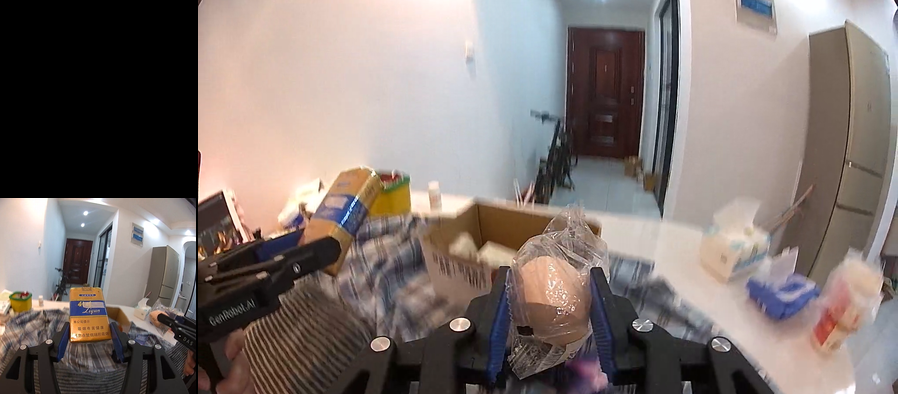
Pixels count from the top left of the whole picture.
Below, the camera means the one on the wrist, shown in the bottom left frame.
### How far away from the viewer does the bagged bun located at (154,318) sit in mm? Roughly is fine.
180 millimetres

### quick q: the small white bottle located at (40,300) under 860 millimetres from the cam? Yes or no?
yes

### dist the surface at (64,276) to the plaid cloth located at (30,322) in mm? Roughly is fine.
2278 millimetres

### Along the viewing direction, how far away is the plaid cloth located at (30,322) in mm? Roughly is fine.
291 millimetres

